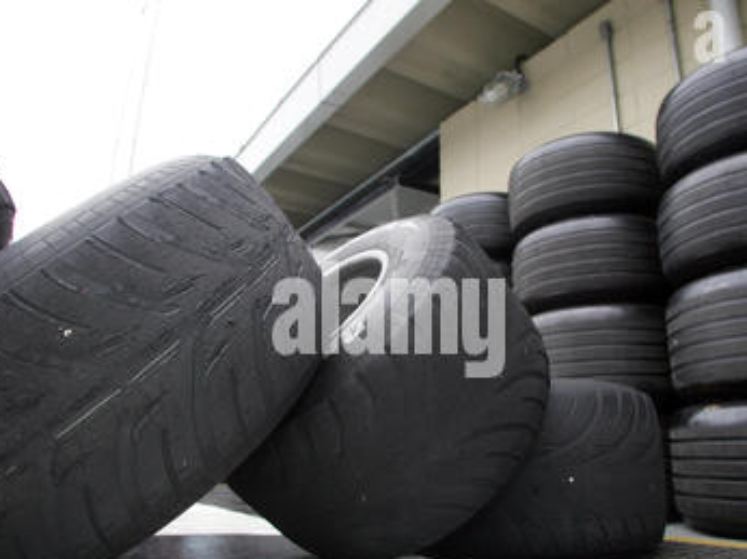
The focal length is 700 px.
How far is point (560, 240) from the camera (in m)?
2.68
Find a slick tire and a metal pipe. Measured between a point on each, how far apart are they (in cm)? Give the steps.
Slick tire: pixel (583, 180), depth: about 268.2 cm
Metal pipe: pixel (612, 70), depth: about 392.5 cm
Difference across the image: about 104.8 cm
Depth difference = 392.5 - 268.2 = 124.3 cm
Distance = sqrt(difference across the image^2 + depth difference^2) = sqrt(104.8^2 + 124.3^2) = 162.6 cm
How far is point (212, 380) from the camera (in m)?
1.32
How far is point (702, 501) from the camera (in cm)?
213.5
